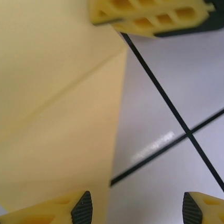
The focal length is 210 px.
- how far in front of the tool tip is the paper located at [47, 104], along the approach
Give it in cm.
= 6.3
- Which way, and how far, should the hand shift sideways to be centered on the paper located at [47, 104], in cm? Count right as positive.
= -6.1
